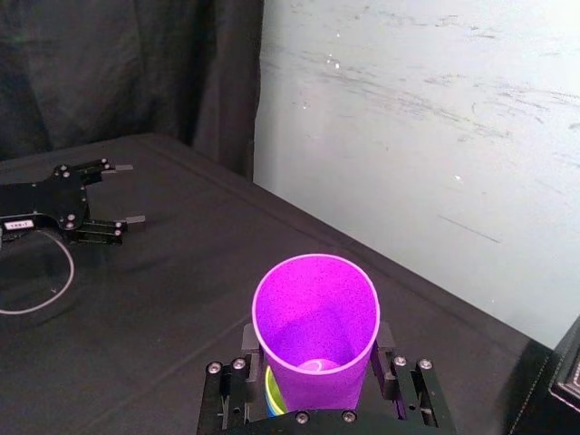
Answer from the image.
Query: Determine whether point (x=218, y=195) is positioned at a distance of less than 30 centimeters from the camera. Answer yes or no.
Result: No.
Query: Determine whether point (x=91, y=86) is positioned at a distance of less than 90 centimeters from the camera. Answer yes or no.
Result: Yes.
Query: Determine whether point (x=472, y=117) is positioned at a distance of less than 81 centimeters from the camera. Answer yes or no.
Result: Yes.
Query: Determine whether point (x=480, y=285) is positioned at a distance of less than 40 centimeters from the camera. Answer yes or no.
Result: No.
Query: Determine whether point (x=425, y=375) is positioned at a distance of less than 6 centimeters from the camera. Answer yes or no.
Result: No.
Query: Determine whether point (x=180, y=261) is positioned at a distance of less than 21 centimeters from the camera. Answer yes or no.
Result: No.
